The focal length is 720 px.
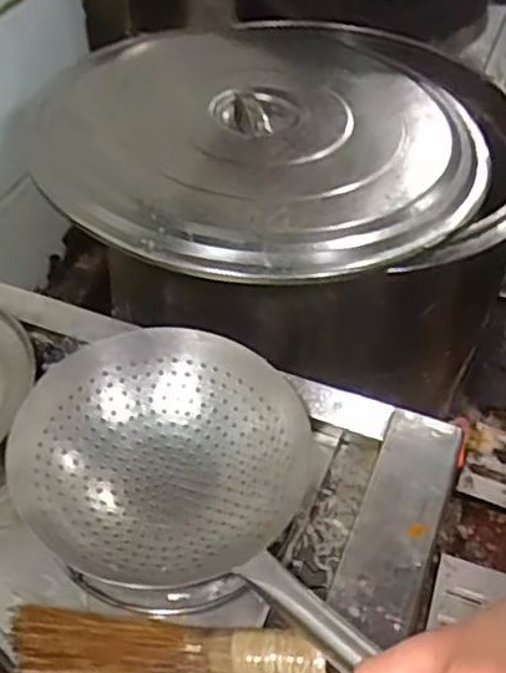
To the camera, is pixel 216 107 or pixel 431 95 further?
pixel 431 95

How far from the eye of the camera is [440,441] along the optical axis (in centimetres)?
78.1

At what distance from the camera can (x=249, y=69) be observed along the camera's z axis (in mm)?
1074

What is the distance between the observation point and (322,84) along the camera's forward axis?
3.459ft

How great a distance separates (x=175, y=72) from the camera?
3.662 feet

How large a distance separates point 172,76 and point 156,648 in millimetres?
829

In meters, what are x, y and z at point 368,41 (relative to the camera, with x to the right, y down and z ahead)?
(0.192, -0.491, 1.243)

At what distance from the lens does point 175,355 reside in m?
0.82

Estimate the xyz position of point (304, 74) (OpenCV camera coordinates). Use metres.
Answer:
(0.074, -0.380, 1.073)

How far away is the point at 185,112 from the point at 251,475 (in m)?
0.51

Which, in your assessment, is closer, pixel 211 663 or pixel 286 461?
pixel 211 663

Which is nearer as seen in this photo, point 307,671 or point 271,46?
point 307,671

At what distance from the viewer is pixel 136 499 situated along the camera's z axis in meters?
0.76

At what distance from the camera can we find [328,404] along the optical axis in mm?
829

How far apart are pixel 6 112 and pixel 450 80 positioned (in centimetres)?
78.2

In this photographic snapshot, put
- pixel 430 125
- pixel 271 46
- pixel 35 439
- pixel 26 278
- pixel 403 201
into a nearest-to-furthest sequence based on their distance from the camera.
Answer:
1. pixel 35 439
2. pixel 403 201
3. pixel 430 125
4. pixel 271 46
5. pixel 26 278

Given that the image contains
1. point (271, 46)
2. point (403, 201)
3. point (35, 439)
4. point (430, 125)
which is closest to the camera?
point (35, 439)

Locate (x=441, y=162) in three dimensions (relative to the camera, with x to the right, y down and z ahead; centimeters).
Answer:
(24.6, -22.5, 96.1)

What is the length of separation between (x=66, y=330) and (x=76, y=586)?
1.145ft

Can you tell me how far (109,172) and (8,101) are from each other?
0.54 m

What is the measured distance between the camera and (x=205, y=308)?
3.172 feet

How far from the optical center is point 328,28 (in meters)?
1.22

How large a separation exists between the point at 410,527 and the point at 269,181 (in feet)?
1.40
